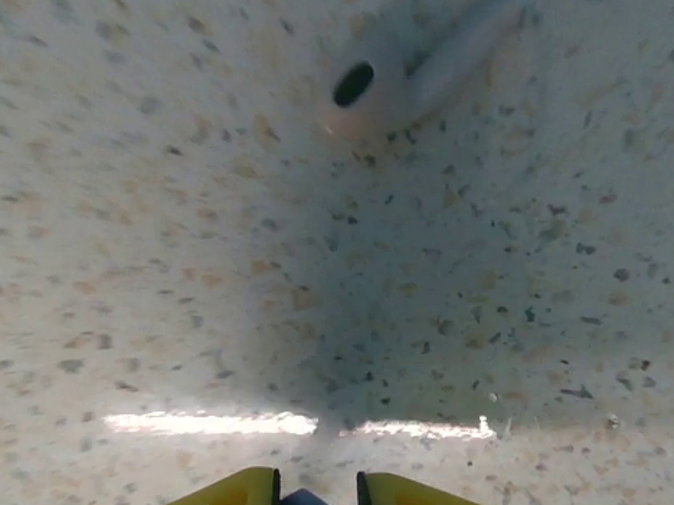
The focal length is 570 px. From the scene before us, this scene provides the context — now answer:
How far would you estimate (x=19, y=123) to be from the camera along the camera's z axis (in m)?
0.098

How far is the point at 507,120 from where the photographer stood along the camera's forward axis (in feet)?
0.297

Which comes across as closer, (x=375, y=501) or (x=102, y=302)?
(x=375, y=501)

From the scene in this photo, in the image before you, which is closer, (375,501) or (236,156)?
(375,501)

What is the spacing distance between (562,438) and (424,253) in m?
0.044

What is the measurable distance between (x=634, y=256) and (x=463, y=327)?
0.098ft

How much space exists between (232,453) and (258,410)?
0.039 feet

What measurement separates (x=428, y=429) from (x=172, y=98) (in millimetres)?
75

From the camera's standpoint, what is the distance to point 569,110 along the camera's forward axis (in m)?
0.089

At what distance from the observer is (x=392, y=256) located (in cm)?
9.8

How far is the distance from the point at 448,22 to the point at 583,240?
4.1 cm

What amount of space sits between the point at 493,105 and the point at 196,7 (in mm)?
49

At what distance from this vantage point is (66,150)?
0.323 ft

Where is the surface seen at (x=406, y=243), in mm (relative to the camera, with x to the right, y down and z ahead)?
(12, -1, 97)

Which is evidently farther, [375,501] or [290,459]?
[290,459]

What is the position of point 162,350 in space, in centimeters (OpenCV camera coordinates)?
(-3.4, 1.9, 10.7)

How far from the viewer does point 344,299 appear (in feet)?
0.331

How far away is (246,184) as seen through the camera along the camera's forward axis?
0.319ft

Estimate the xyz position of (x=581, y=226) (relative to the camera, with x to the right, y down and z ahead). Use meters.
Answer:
(0.040, -0.004, 0.094)

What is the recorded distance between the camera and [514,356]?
10.1 centimetres

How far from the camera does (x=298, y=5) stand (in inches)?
3.51
